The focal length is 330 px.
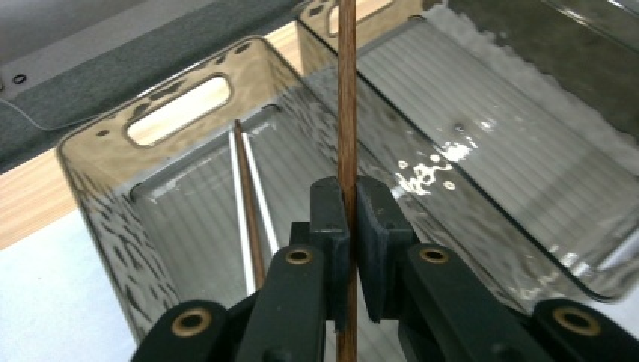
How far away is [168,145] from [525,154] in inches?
11.48

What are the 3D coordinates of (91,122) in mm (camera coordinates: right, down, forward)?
(-147, -38, 209)

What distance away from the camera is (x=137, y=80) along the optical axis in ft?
3.987

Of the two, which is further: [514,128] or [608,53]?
[514,128]

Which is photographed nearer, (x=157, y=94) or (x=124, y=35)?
(x=157, y=94)

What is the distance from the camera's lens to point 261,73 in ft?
0.867

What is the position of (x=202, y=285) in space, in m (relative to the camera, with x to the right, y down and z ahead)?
(-0.084, 0.075, 0.235)

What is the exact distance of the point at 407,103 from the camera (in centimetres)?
29.4

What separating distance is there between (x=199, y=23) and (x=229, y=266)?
1372 millimetres

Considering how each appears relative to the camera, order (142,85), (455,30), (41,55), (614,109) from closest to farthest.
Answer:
(614,109) < (455,30) < (142,85) < (41,55)

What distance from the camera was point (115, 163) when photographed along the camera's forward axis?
0.244 m

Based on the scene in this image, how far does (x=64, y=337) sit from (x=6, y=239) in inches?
4.27

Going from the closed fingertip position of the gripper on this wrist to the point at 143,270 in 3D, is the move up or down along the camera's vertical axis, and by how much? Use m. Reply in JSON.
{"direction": "down", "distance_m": 0.049}

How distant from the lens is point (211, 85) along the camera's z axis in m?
0.247

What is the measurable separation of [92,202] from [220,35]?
128.0 centimetres

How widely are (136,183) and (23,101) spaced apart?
1.349 m

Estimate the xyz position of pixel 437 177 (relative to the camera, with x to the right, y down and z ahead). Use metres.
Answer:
(0.073, -0.003, 0.202)

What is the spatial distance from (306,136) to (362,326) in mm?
154

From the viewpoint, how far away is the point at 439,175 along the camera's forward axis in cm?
19.9

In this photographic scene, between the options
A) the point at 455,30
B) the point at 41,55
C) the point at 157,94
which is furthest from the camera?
the point at 41,55

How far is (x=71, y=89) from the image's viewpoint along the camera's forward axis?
1208mm

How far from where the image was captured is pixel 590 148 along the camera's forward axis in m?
0.265

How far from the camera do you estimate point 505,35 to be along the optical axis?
11.19 inches

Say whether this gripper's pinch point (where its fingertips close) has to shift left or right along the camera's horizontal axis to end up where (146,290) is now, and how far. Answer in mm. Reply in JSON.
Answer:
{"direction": "left", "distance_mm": 111}

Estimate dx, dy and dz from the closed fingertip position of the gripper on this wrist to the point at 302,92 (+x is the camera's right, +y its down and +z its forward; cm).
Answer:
(-2.1, -6.9, 11.4)

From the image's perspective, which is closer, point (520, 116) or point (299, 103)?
point (299, 103)

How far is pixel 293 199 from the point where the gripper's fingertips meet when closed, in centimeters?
14.9
